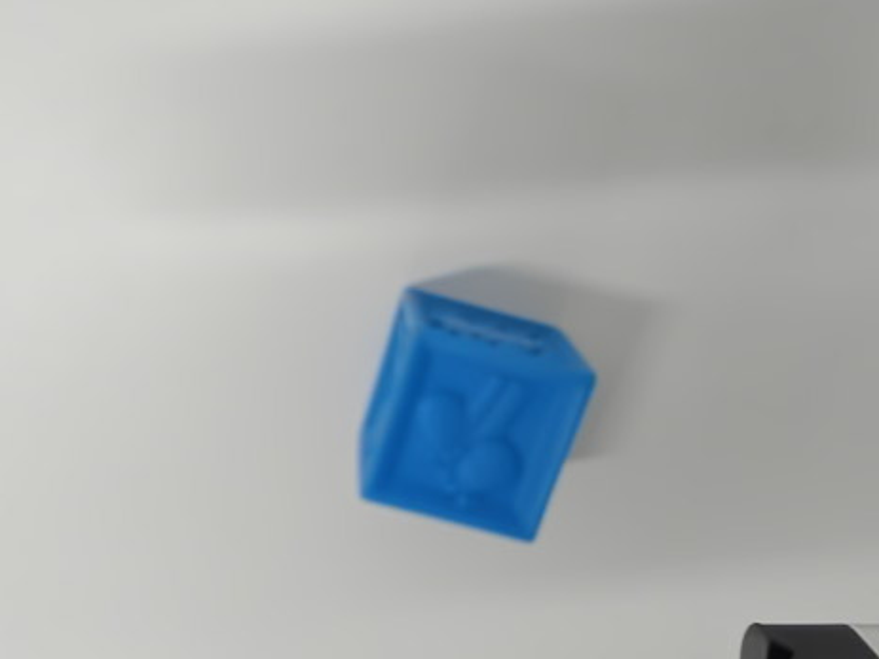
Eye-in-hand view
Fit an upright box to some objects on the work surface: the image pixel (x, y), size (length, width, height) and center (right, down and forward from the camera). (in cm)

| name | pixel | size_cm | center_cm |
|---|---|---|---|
| blue cube block | [475, 414] | [5.6, 5.6, 5.1] | [0.7, 2.2, 29.5] |

